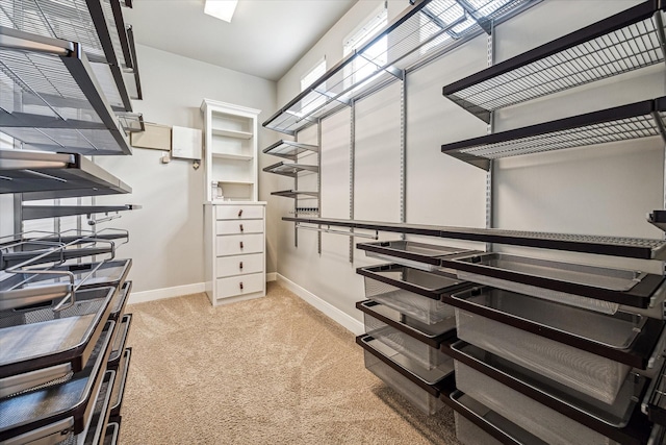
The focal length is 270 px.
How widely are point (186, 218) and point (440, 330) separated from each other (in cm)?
296

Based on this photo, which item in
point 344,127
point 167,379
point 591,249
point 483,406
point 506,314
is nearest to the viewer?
point 591,249

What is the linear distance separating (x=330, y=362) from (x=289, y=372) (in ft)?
0.89

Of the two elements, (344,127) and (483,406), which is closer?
(483,406)

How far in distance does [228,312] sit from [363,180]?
1.80 m

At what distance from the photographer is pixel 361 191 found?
7.00 feet

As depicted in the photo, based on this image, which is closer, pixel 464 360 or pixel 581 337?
pixel 581 337

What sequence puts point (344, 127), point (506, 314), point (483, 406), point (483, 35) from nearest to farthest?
point (506, 314)
point (483, 406)
point (483, 35)
point (344, 127)

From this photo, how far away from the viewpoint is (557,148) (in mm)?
1085

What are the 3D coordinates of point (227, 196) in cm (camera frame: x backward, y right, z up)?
(-331, -129, 32)

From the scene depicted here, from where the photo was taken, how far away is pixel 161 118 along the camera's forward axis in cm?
295

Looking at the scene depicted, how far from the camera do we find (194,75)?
311 centimetres

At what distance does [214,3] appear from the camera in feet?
7.13

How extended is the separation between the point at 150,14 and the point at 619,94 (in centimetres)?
326

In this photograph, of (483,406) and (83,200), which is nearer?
(483,406)

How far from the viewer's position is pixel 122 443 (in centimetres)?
118

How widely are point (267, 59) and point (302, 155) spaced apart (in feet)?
3.88

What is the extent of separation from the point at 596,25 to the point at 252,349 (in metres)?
2.28

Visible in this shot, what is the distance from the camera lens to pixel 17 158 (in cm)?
41

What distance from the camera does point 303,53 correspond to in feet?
9.66

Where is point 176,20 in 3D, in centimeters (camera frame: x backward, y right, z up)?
(-244, -141, 182)

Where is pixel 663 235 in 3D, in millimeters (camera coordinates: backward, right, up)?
(-892, 1087, -41)

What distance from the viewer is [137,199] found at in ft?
9.43
